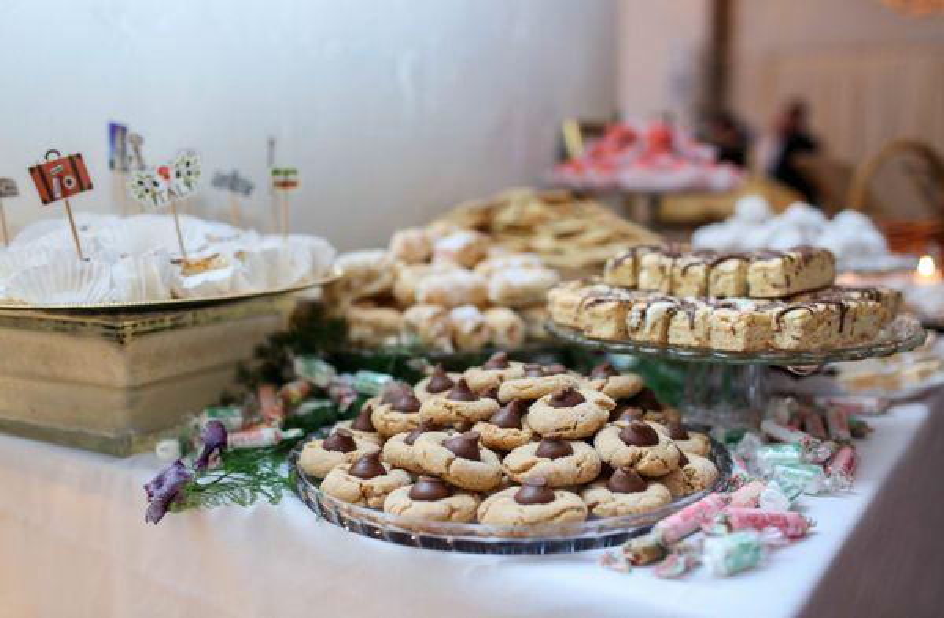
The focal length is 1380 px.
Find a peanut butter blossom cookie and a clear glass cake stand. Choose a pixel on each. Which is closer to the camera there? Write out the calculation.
Peanut butter blossom cookie: at (532, 505), depth ≈ 80.9 cm
Clear glass cake stand: at (744, 371), depth ≈ 106.7 cm
Comparison: 80.9 < 106.7
Answer: peanut butter blossom cookie
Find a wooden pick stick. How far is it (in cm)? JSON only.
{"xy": [74, 230], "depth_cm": 97.6}
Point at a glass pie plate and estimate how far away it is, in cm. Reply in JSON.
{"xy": [494, 533], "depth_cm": 80.4}
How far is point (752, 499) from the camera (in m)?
0.86
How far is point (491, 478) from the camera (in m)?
0.84
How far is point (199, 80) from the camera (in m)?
1.21
